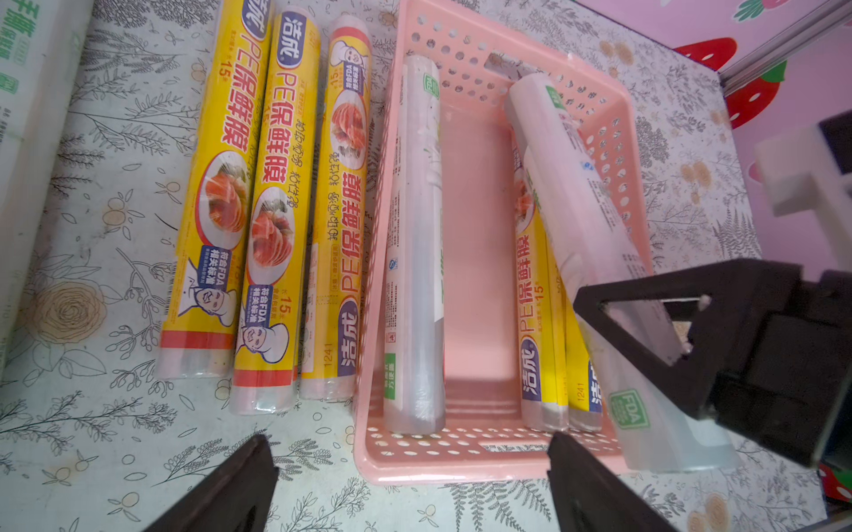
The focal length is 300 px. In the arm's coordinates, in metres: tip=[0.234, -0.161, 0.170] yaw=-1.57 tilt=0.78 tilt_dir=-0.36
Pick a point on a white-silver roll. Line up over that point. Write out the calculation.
White-silver roll: pixel (416, 253)
Where the gripper would land: (369, 406)
Error right in the image ≈ 0.039 m
Error up in the image ≈ 0.099 m
Image right, in the arm's axes = (cos(yaw), sin(yaw)) = (cos(-1.57), sin(-1.57)) = (0.001, -1.000)
Image up, in the arm's axes = (-sin(yaw), cos(yaw)) = (1.000, 0.001)
Move = error right · image right + error up · image up = 0.039 · (0.001, -1.000) + 0.099 · (1.000, 0.001) = (0.099, -0.039) m
Goal = tip + move = (0.234, -0.161) + (0.099, -0.039) = (0.333, -0.200) m
Distance to move = √(0.099² + (-0.039)²) = 0.106 m
Lined up before moving (within 0.02 m)? 0.106 ≥ 0.02, so no
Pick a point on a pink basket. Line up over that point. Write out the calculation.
Pink basket: pixel (460, 464)
Where the gripper would land: (369, 406)
Error right in the image ≈ 0.057 m
Error up in the image ≈ -0.032 m
Image right, in the arm's axes = (cos(yaw), sin(yaw)) = (cos(-1.57), sin(-1.57)) = (0.001, -1.000)
Image up, in the arm's axes = (-sin(yaw), cos(yaw)) = (1.000, 0.001)
Move = error right · image right + error up · image up = 0.057 · (0.001, -1.000) + (-0.032) · (1.000, 0.001) = (-0.032, -0.057) m
Goal = tip + move = (0.234, -0.161) + (-0.032, -0.057) = (0.202, -0.218) m
Distance to move = √((-0.032)² + (-0.057)²) = 0.065 m
Lined up before moving (within 0.02 m)? 0.065 ≥ 0.02, so no
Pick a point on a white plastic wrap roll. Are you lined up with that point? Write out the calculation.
White plastic wrap roll: pixel (575, 193)
Where the gripper would land: (369, 406)
Error right in the image ≈ 0.141 m
Error up in the image ≈ 0.134 m
Image right, in the arm's axes = (cos(yaw), sin(yaw)) = (cos(-1.57), sin(-1.57)) = (0.001, -1.000)
Image up, in the arm's axes = (-sin(yaw), cos(yaw)) = (1.000, 0.001)
Move = error right · image right + error up · image up = 0.141 · (0.001, -1.000) + 0.134 · (1.000, 0.001) = (0.134, -0.141) m
Goal = tip + move = (0.234, -0.161) + (0.134, -0.141) = (0.368, -0.302) m
Distance to move = √(0.134² + (-0.141)²) = 0.195 m
Lined up (within 0.02 m)? 0.195 ≥ 0.02, so no
